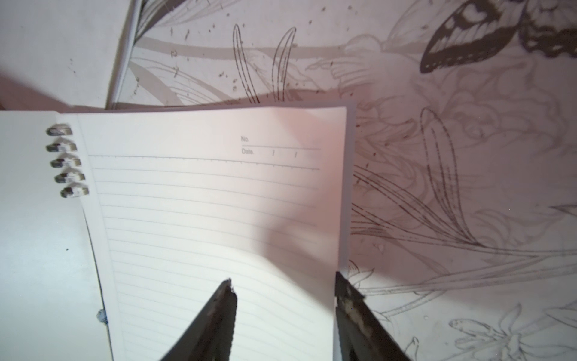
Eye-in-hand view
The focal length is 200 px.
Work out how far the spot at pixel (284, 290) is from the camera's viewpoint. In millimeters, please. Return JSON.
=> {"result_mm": 121}
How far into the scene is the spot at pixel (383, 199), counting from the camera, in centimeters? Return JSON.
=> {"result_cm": 10.1}
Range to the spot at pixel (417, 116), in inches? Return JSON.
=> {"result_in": 3.6}
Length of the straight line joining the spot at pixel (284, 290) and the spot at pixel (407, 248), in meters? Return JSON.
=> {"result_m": 0.071}
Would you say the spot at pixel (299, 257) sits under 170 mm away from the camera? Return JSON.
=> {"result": true}
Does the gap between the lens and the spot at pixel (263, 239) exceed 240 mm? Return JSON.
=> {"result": false}
